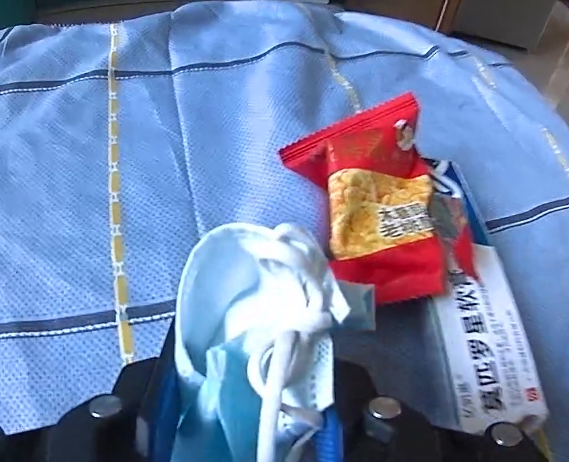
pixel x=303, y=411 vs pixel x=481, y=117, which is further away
Pixel x=481, y=117
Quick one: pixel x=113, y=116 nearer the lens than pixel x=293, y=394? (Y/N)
N
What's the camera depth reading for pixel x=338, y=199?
16.0 cm
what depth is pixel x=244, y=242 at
10.7 cm
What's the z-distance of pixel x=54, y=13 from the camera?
125.9 cm
